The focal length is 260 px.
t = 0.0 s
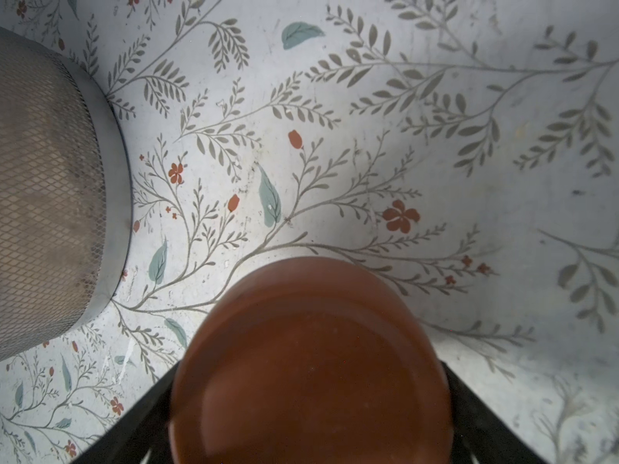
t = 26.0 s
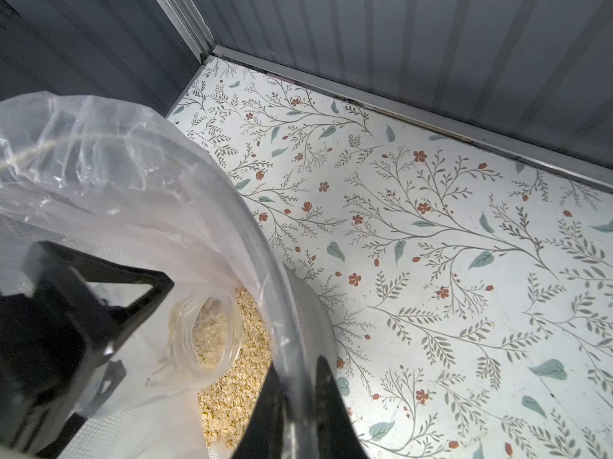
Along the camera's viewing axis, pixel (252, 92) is 509 mm out.
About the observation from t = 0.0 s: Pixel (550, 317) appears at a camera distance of 100 mm.
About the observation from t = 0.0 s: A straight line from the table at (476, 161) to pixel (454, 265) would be 42 mm long.
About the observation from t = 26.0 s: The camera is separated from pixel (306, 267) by 380 mm.
